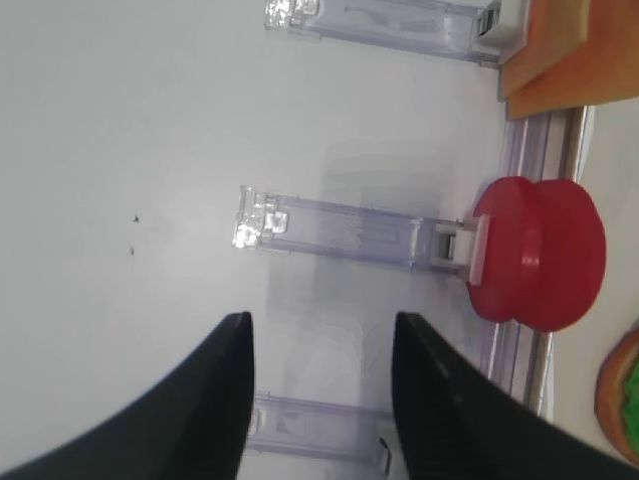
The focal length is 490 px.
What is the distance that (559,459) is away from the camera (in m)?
0.06

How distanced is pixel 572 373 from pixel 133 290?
0.29 m

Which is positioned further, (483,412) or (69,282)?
(69,282)

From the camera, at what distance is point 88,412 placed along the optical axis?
1.025ft

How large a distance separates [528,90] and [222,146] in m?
0.19

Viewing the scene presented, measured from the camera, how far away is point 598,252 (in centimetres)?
24.1

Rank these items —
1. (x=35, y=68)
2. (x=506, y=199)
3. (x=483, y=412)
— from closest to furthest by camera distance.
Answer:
(x=483, y=412)
(x=506, y=199)
(x=35, y=68)

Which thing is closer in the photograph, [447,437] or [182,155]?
[447,437]

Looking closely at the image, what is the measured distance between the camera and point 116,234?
309 mm

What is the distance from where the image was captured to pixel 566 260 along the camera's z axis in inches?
9.84

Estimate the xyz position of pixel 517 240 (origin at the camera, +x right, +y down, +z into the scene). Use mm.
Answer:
(98, 0, 245)

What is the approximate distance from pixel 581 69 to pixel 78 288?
12.48 inches

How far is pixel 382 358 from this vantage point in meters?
0.32

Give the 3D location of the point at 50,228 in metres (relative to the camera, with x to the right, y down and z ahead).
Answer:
(-0.166, -0.007, 0.307)

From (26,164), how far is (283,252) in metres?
0.17

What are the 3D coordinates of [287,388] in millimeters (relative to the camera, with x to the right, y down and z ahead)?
(-20, 95, 319)

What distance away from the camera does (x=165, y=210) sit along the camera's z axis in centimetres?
31.1

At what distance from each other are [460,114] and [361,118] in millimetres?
65

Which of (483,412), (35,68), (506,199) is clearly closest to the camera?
(483,412)

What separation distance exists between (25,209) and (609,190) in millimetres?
372

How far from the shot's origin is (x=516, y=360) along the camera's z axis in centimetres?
32.5

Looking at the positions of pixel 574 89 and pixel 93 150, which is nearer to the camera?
pixel 574 89

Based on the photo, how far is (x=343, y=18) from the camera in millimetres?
314
